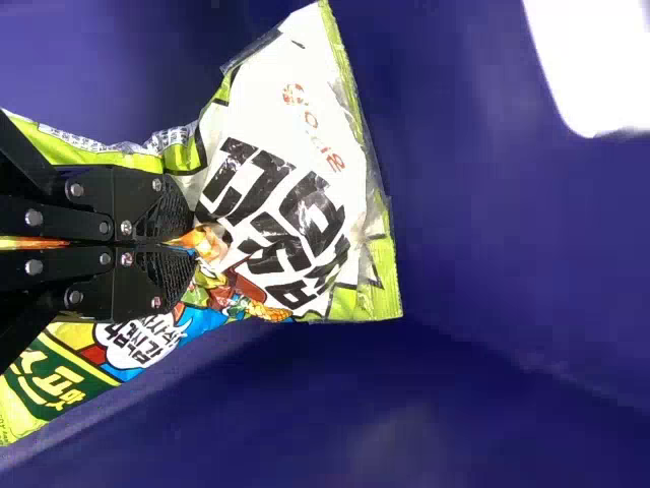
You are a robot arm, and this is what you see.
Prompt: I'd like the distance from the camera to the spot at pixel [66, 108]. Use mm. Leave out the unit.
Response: 219

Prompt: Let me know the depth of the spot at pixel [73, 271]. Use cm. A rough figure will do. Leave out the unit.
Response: 11

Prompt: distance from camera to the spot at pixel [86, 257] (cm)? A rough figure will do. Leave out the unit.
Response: 11

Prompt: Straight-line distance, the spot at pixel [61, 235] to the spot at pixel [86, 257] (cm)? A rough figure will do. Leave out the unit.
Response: 1

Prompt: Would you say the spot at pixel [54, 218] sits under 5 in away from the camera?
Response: yes

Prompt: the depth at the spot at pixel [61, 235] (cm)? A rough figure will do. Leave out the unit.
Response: 10

